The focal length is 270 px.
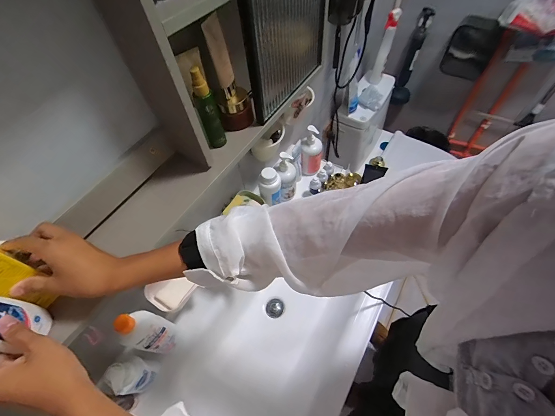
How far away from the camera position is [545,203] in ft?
0.549

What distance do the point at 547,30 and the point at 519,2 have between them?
159mm

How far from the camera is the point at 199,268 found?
1.046ft

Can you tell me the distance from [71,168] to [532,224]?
1.737 ft

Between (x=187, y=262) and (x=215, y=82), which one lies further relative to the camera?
(x=215, y=82)

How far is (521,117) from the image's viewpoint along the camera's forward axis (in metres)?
1.430

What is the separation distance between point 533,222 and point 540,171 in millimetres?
32

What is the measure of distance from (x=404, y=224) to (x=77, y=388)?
367 millimetres

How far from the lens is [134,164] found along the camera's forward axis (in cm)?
46.6

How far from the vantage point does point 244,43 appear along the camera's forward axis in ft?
1.440

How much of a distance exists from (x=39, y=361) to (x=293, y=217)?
0.303 metres

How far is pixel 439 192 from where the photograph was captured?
0.224 metres

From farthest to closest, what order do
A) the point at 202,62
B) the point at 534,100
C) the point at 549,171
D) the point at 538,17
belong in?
1. the point at 534,100
2. the point at 538,17
3. the point at 202,62
4. the point at 549,171

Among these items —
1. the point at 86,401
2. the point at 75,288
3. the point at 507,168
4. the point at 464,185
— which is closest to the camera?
the point at 507,168

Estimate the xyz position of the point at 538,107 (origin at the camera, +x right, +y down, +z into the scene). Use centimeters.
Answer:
(131.2, -50.6, 136.8)

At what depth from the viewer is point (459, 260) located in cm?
23.6

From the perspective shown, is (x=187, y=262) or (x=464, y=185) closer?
(x=464, y=185)

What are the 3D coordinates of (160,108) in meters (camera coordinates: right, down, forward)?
(-0.193, -0.163, 0.447)

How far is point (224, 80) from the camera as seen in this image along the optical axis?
50.4cm

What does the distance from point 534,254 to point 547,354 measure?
7.1 cm

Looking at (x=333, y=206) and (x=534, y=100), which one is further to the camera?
(x=534, y=100)

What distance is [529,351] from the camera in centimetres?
19.5

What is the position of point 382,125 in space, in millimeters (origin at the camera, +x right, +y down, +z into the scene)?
(604, -473, 1569)
